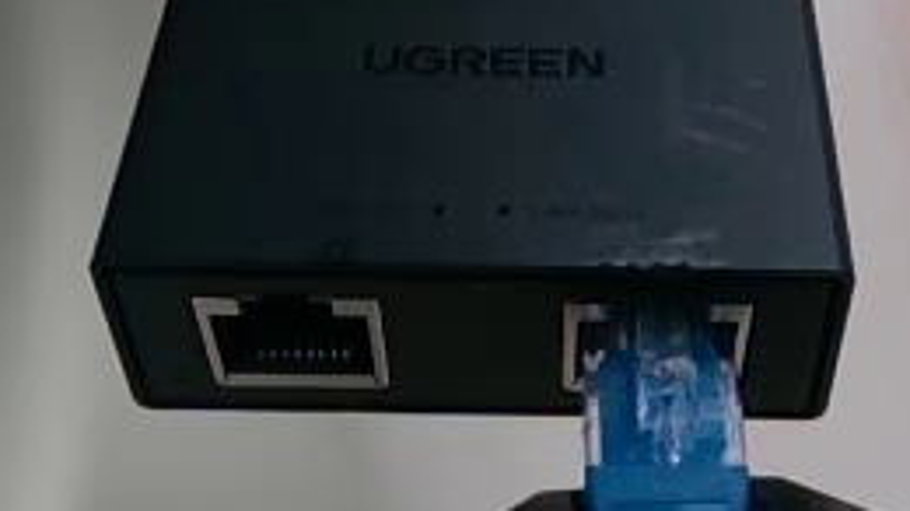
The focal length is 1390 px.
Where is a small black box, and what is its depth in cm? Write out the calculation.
Pixel: (439, 134)
Endpoints: (125, 153), (836, 161)
Apparent size = √((836 - 125)² + (161 - 153)²) = 711 px
True size ≈ 5.8 cm
Distance = focal length · true size / apparent size = 1390 · 5.8 / 711 = 11.3 cm
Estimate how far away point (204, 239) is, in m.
0.11
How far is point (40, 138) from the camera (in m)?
0.23
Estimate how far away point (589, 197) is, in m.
0.11
